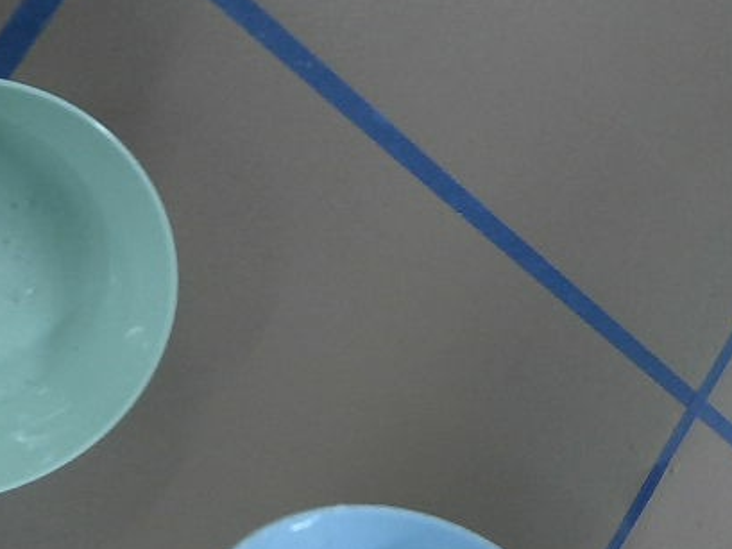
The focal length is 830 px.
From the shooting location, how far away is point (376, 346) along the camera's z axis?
0.354 metres

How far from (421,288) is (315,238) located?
0.057 m

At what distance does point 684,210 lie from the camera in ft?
1.429

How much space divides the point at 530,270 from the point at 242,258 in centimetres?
14.3

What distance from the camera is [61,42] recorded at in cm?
27.3

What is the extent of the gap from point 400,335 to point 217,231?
0.314ft

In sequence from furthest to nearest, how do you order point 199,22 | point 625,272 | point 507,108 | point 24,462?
point 625,272 > point 507,108 > point 199,22 > point 24,462

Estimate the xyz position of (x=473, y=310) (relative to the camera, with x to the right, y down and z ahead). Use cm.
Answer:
(4.8, 1.6, 37.7)

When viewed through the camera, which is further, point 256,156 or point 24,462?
point 256,156

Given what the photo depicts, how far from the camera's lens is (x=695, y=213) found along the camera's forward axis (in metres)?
0.440

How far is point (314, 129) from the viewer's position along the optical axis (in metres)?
0.325

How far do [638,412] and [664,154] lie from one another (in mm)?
132

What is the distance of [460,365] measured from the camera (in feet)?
1.241

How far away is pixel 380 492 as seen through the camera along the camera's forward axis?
0.365m

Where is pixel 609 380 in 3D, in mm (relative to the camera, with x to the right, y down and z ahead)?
(121, 53, 426)

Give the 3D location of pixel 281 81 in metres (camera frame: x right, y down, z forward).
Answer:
(-0.032, -0.074, 0.315)

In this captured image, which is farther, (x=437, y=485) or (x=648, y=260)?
(x=648, y=260)

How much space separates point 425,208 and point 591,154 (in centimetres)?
9.6

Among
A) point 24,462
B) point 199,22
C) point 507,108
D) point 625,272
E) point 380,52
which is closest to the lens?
point 24,462

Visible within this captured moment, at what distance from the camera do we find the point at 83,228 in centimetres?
27.4

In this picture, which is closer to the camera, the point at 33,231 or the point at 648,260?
the point at 33,231

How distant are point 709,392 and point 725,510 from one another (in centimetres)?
7.5

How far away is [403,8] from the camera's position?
1.107 feet
